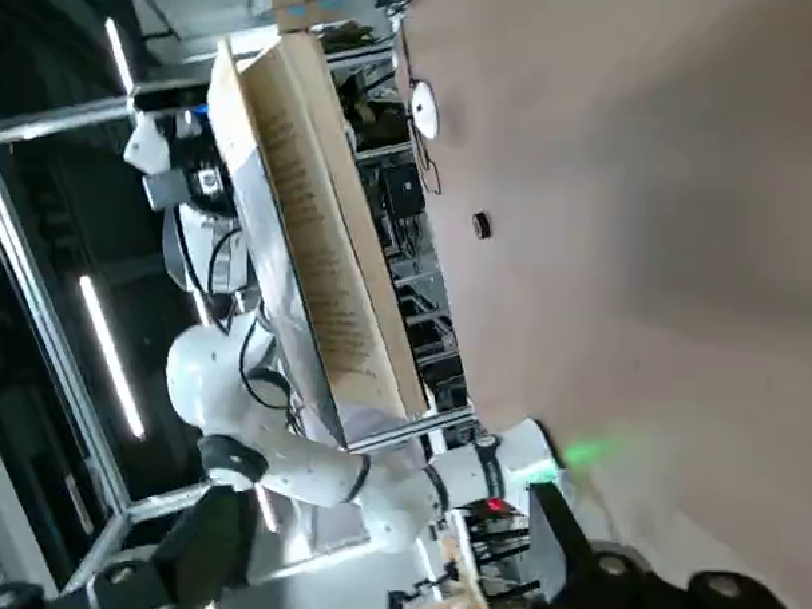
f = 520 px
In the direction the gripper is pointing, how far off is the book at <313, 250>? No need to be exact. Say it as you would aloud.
one hundred forty-nine millimetres
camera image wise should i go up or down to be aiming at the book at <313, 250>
up
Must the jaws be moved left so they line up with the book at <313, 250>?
yes
